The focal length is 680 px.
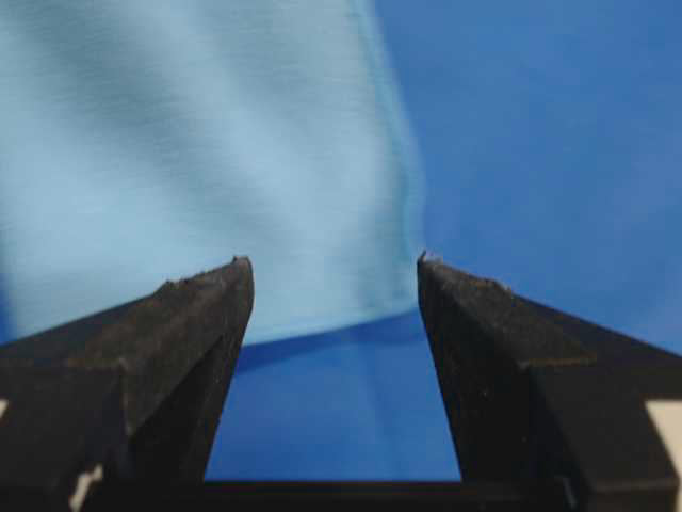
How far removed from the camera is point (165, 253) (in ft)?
0.729

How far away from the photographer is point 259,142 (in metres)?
0.229

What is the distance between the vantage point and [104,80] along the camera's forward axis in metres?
0.226

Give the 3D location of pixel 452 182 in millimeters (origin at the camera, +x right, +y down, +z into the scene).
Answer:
(45, -25, 246)

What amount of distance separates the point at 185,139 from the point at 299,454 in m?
0.113

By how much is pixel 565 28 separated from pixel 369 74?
0.083m

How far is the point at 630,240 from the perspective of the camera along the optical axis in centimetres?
25.2

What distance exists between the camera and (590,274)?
9.81 inches

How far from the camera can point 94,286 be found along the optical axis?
0.720 ft

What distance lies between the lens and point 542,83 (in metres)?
0.256

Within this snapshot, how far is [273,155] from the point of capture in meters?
0.229

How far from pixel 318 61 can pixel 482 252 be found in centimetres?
8.9

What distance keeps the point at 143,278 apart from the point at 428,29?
0.448ft

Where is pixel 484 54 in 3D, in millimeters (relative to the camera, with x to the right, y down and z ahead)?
(58, -74, 254)

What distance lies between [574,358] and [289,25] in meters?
0.179

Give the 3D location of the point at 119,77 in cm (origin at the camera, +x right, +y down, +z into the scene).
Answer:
(-7.0, -5.8, 22.6)

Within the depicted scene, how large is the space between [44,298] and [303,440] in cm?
9.7

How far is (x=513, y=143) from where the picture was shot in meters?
0.251
